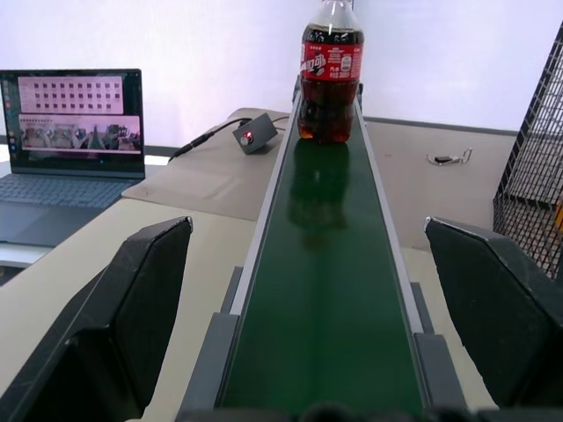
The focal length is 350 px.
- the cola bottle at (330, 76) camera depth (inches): 12.8
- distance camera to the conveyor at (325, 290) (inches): 7.1
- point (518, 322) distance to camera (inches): 2.6
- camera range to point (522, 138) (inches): 14.0
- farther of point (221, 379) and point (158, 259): point (221, 379)
